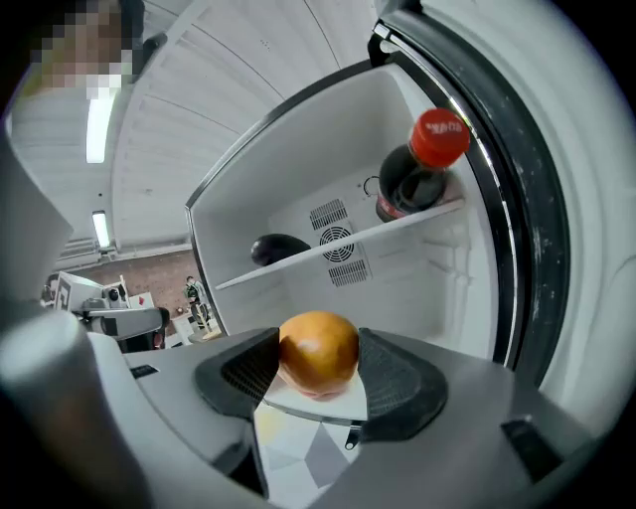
Operator: Which is nearest the camera out of pixel 380,152 and the orange located at 319,351?
Robot: orange located at 319,351
Operator: What's farther from the viewpoint: pixel 199,148 or pixel 362,279?
Robot: pixel 199,148
Operator: depth of pixel 304,227
(Unit: inches)
Robot: 14.5
Operator: Tell me the distance between the camera and pixel 205,137. (Unit: inches)
Robot: 52.3
Operator: What's the depth of pixel 179,234 in this frame in inches?
Robot: 126.5
